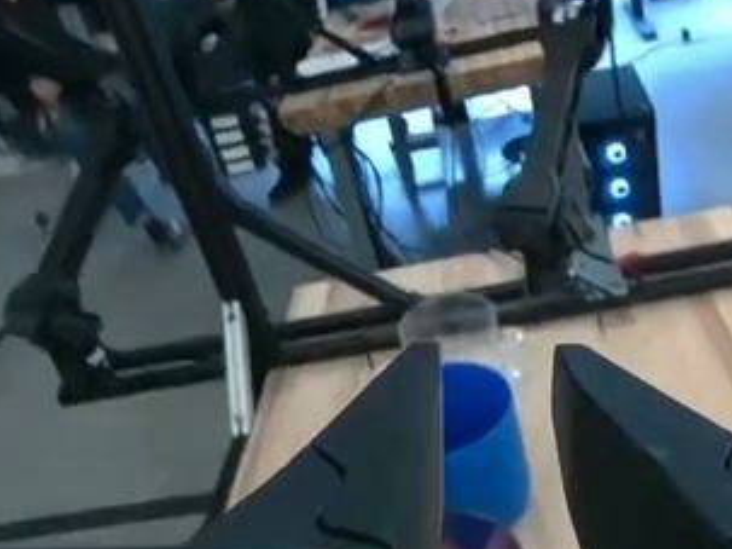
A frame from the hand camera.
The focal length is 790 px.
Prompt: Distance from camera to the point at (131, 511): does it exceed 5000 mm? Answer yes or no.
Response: no

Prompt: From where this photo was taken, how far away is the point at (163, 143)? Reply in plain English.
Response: About 856 mm from the camera.

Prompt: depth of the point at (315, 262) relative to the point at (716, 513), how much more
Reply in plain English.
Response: Around 858 mm deeper.

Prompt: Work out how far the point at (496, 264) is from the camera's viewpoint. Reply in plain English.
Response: Estimated at 1050 mm.

